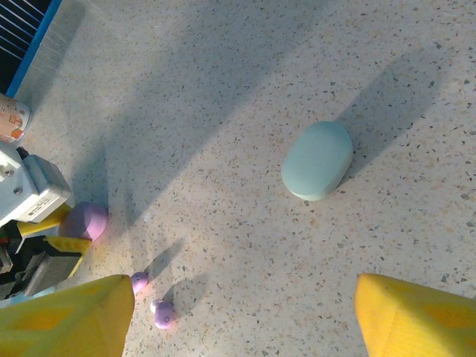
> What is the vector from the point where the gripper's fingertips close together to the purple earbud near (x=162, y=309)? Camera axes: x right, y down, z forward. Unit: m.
-0.067, 0.074, 0.154
